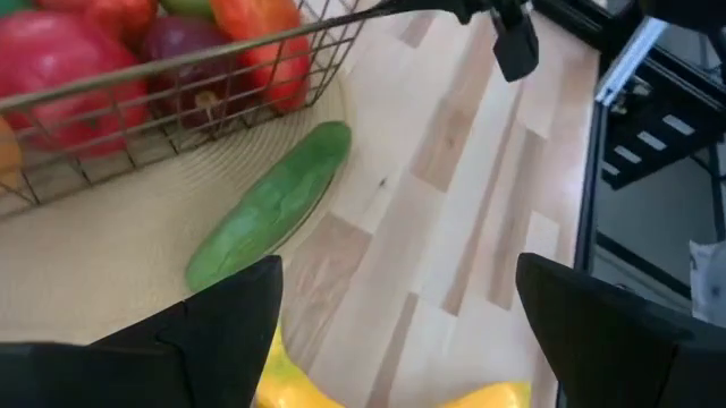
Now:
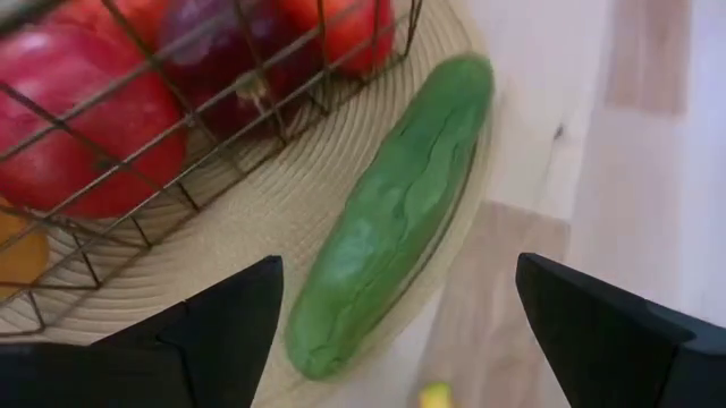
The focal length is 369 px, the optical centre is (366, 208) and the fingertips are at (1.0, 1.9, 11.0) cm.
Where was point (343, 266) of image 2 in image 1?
[235, 231]
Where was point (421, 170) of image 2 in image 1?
[295, 185]
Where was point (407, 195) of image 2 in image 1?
[284, 197]
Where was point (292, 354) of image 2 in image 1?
[189, 276]
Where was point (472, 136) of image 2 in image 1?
[331, 172]
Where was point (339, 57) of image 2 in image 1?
[272, 100]
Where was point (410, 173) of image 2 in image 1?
[288, 185]
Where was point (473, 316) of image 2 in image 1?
[305, 277]
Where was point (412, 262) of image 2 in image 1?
[277, 239]
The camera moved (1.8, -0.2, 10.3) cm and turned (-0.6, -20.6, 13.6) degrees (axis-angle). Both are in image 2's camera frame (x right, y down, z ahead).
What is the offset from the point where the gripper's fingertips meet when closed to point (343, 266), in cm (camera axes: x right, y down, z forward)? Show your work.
Match in image 1: (235, 231)
Lens distortion: small
With the camera's turn undone = (235, 231) rotated by (0.6, 20.6, -13.6) degrees = (380, 239)
Shift in x = 380 - 343 = 37 px
Pixels from centre = 380 - 366 = 14 px
Depth = (focal length * move right - pixels from centre * move ahead) / shift = (369 * 1.8 - 14 * 10.3) / 37 = (664.2 - 144.2) / 37 = 520 / 37 = 14.1 cm
Right of the camera = (x - centre x) * depth / focal length = (343 - 366) * 14.1 / 369 = -0.9 cm
Down from the camera = (y - centre y) * depth / focal length = (266 - 208) * 14.1 / 369 = 2.2 cm
From the fingertips = (right, down, depth) - fingertips = (-0.9, 2.2, 14.1) - (1.0, 1.9, 11.0) = (-1.9, 0.3, 3.1) cm
Would closing now pinch that exact spot? no
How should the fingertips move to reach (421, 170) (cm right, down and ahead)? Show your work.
Match in image 1: (295, 185)
Lens distortion: small, but the parallax is too slight for a reliable depth
Estimated depth ~ 14.5 cm
Right of the camera = (x - centre x) * depth / focal length = (421 - 366) * 14.5 / 369 = 2.2 cm
Down from the camera = (y - centre y) * depth / focal length = (170 - 208) * 14.5 / 369 = -1.5 cm
From the fingertips = (right, down, depth) - fingertips = (2.2, -1.5, 14.5) - (1.0, 1.9, 11.0) = (1.2, -3.4, 3.5) cm
Would closing now pinch that exact spot? no
